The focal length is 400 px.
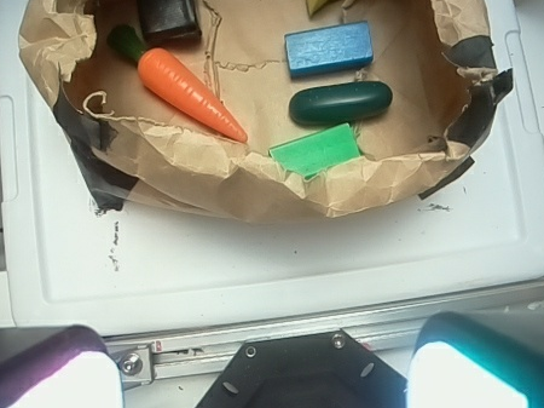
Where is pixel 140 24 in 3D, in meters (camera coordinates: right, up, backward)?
(-0.088, 0.121, -0.263)

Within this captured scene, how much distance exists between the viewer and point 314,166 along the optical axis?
26.2cm

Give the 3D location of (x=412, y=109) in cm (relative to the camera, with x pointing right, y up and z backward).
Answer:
(9.9, 6.6, -28.3)

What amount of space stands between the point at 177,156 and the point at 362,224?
152mm

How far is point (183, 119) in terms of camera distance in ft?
0.87

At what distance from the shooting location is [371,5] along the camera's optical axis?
0.29m

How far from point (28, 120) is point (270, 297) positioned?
0.718 ft

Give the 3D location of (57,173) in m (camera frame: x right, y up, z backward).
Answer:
(-0.155, 0.022, -0.278)

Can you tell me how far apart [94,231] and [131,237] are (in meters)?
0.03

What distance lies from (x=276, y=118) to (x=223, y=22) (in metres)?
0.08

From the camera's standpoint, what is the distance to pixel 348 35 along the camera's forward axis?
0.28m

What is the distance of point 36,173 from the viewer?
278 millimetres

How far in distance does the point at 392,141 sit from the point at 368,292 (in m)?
0.11

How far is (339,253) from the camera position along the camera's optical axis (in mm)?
282

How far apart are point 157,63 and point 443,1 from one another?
170 millimetres

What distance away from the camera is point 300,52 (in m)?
0.27

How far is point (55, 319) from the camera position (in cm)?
26.9

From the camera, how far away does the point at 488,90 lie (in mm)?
180
